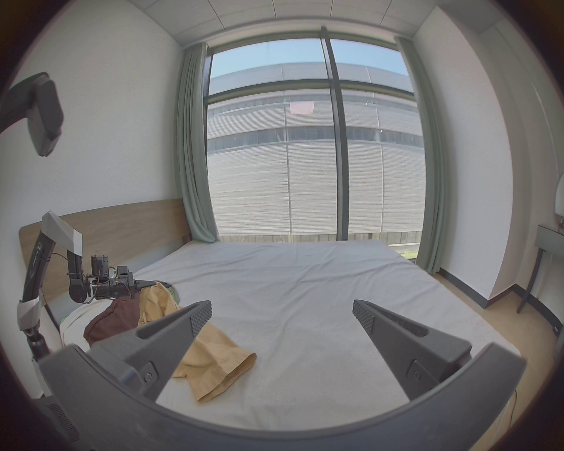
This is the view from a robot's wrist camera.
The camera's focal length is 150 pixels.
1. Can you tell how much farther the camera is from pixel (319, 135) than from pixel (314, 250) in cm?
18 centimetres
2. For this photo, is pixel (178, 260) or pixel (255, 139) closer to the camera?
pixel (178, 260)
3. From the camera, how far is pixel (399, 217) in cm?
132 centimetres
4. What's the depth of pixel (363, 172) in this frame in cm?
130 centimetres
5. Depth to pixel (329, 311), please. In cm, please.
54 centimetres
